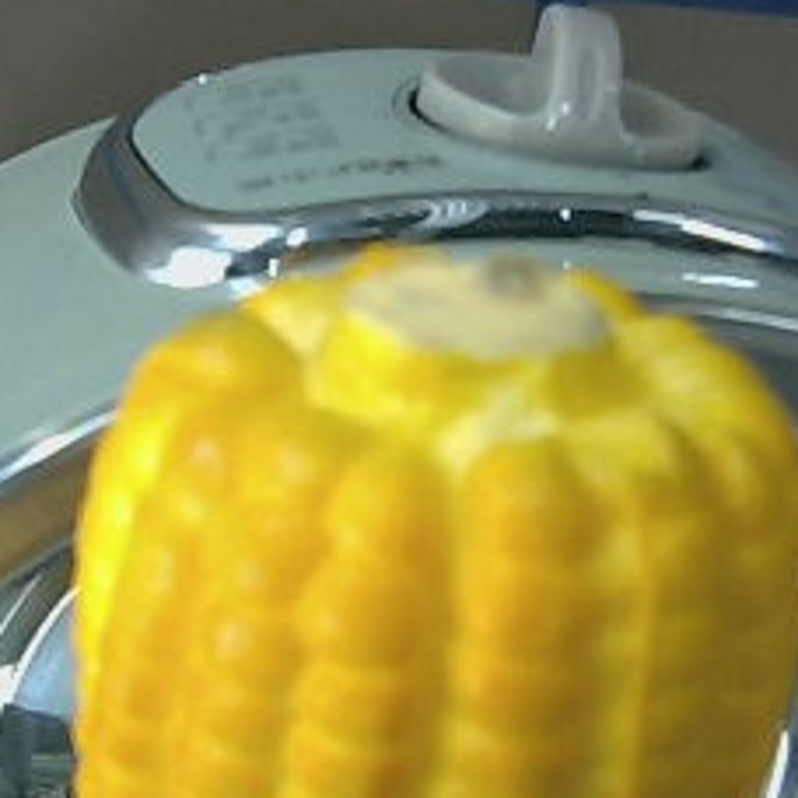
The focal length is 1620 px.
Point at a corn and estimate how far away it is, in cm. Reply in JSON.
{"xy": [442, 631], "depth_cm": 9.7}
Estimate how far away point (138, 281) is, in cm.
19.5
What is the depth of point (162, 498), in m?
0.103
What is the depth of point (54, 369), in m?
0.183
